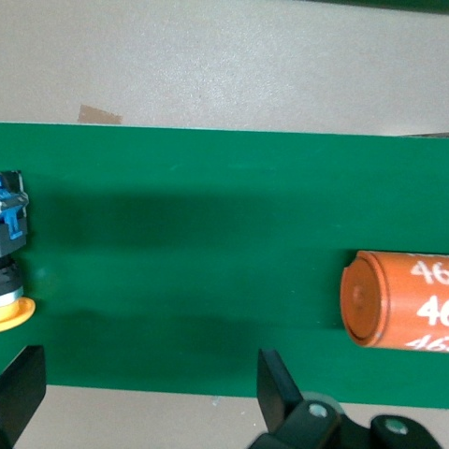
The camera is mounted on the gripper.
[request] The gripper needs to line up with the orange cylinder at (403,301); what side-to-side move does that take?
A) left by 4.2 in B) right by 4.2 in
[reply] B
